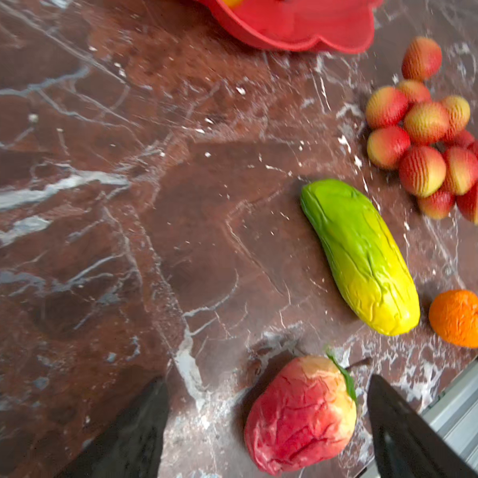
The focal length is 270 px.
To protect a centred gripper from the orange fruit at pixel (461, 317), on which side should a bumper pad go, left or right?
right
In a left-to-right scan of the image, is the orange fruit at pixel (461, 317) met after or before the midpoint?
after
